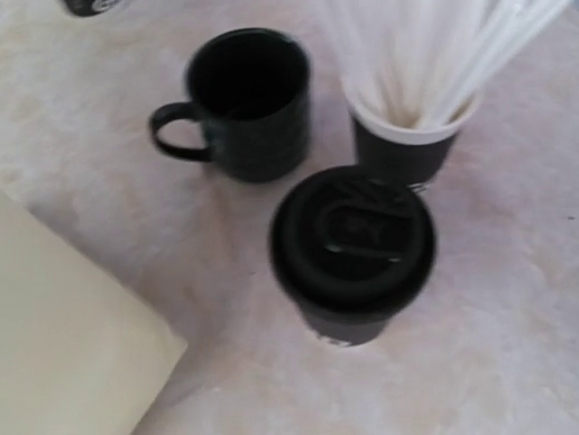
Prompt: Where along the depth axis is the dark mug @ x=247, y=76, counting from the camera?
1. 21 centimeters 2. 30 centimeters 3. 44 centimeters 4. 14 centimeters
Response: 3.

Prompt: The dark mug @ x=247, y=76 width?
1. 3 centimeters 2. 9 centimeters 3. 6 centimeters
Response: 2.

Prompt: Estimate depth: the handle.
1. 73 centimeters 2. 39 centimeters
Response: 2.

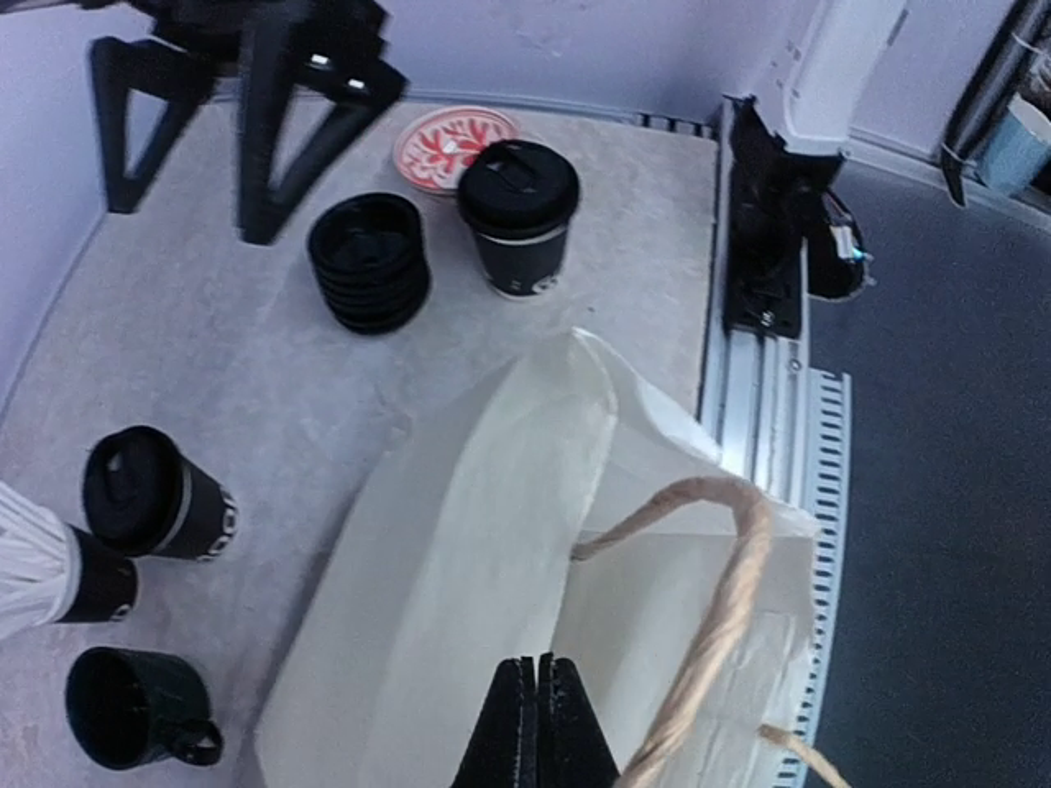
Prompt: Where along the depth axis is the handle @ x=194, y=742, counting from the camera?
1. 30 centimeters 2. 15 centimeters
Response: 1.

Prompt: The cup @ x=519, y=189 width?
1. 12 centimeters 2. 8 centimeters
Response: 2.

Prompt: Estimate depth: the cup @ x=519, y=189.
1. 80 centimeters 2. 38 centimeters
Response: 2.

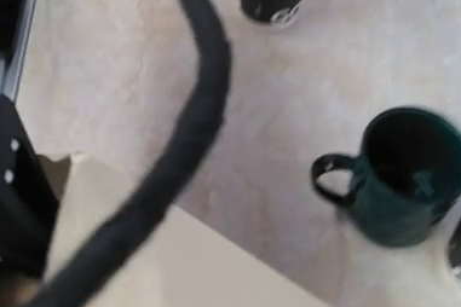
Prompt: Where along the depth axis is the dark green mug, counting from the camera?
1. 86 centimeters 2. 50 centimeters
Response: 2.

Prompt: The dark green mug width?
1. 27 centimeters 2. 7 centimeters 3. 17 centimeters 4. 11 centimeters
Response: 4.

